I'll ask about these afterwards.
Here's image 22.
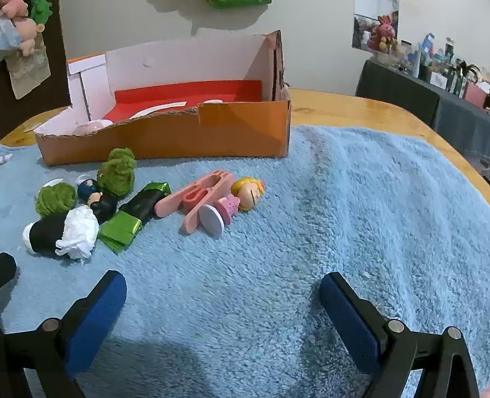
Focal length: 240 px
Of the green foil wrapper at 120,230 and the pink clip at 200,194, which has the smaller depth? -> The green foil wrapper.
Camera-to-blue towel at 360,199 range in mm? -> 172 mm.
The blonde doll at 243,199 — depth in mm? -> 155 mm.
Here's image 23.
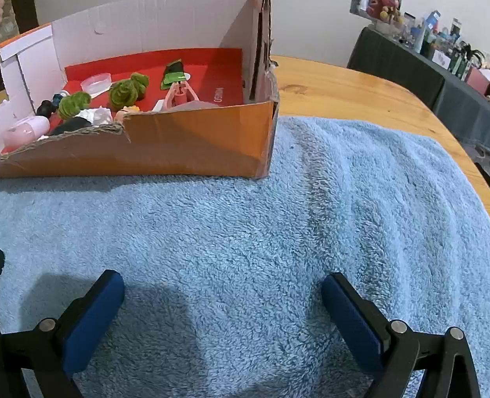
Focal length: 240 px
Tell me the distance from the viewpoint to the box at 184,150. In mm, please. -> 125 mm.
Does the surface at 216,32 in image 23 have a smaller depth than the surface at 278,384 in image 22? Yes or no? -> No.
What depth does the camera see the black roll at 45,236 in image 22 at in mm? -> 116 mm.
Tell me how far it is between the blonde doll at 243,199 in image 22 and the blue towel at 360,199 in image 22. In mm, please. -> 92 mm.
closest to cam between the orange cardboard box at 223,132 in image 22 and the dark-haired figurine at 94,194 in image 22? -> The dark-haired figurine.
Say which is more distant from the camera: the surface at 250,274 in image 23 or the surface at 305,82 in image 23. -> The surface at 305,82 in image 23.
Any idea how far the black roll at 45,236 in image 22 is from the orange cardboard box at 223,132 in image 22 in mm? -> 157 mm.
